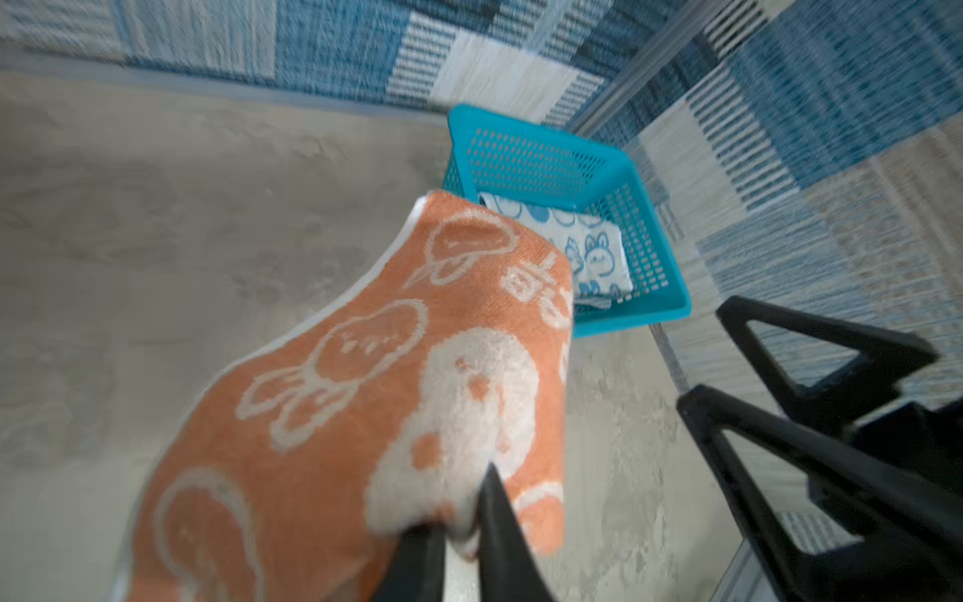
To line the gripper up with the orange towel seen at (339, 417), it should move 3.3 centimeters left and 1.8 centimeters up.
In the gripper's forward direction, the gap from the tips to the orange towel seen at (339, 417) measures 0.7 centimeters.
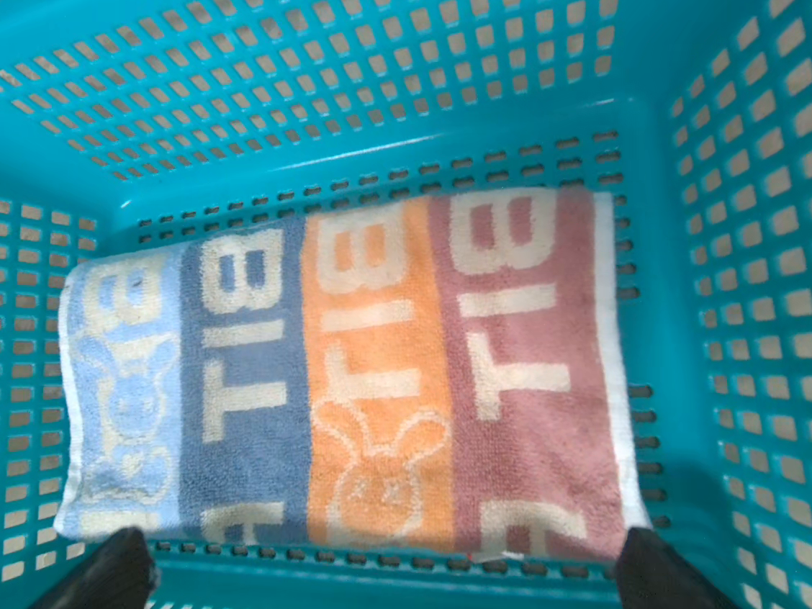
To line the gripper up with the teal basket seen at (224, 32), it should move 5.8 centimeters left and 8.5 centimeters up.
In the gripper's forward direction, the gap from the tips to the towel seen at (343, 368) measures 11.7 centimeters.
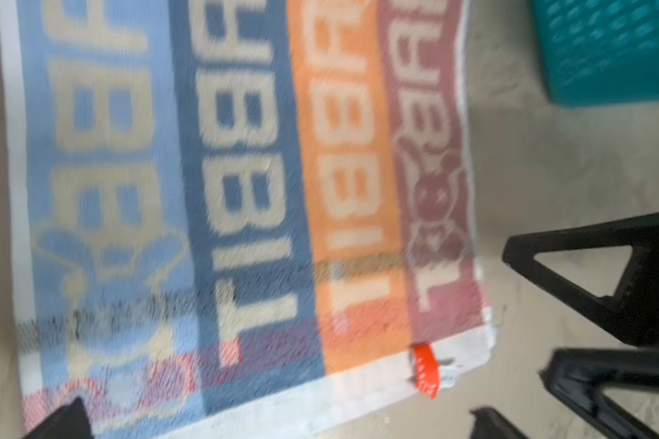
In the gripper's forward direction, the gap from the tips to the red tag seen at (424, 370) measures 10.1 centimeters.
